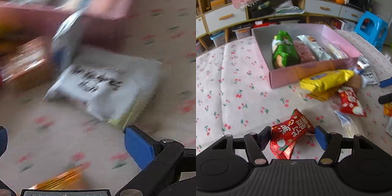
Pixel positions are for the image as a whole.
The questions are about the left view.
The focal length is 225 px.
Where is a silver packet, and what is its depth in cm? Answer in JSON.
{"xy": [69, 39], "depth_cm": 17.1}
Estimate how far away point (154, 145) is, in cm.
9.2
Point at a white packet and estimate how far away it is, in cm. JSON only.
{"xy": [105, 87], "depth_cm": 16.5}
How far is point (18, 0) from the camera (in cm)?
23.6
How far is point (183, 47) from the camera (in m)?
0.191
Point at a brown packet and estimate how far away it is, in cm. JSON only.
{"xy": [29, 63], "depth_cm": 19.2}
